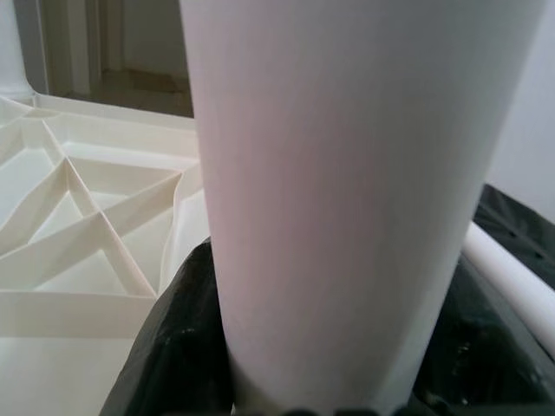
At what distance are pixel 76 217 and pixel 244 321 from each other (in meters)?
0.241

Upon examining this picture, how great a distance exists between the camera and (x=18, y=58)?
1.205 feet

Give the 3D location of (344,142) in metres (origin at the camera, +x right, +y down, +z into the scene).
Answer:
(0.009, -0.009, 0.047)

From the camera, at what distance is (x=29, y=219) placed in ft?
0.758

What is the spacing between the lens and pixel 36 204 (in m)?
0.243

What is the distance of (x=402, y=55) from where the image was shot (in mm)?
43

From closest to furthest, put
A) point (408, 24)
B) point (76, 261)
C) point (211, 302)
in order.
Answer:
point (408, 24), point (211, 302), point (76, 261)

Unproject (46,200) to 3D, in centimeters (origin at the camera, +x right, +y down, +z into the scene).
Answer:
(-17.0, -0.4, 25.3)

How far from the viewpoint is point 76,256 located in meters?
0.213

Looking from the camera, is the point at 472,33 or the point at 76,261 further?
the point at 76,261

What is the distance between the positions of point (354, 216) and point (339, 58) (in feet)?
0.073

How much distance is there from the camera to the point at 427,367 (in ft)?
0.204

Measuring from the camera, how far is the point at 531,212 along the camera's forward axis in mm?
559

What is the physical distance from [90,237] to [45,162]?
118mm

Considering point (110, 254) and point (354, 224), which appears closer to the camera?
point (354, 224)

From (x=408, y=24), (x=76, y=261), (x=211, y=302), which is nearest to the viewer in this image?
(x=408, y=24)

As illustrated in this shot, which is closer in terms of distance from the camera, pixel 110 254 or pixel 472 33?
pixel 472 33

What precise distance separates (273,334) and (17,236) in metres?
0.231

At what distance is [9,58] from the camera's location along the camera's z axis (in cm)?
36.1

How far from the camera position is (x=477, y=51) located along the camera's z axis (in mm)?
44

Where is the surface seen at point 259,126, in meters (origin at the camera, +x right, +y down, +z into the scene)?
(-0.003, -0.011, 0.049)

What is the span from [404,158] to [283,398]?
4.4 cm
